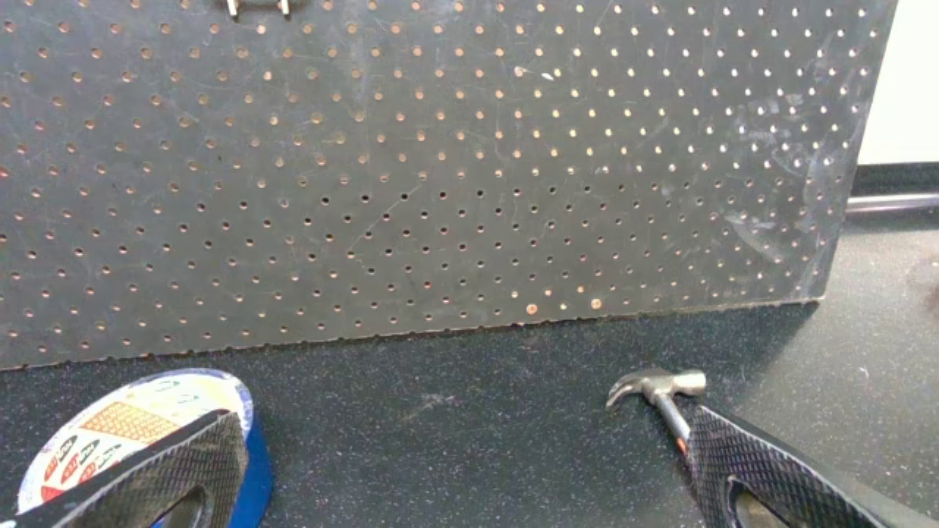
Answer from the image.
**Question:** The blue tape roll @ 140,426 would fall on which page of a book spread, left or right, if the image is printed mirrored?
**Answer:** right

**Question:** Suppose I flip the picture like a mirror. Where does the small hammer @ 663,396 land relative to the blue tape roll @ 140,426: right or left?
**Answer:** left

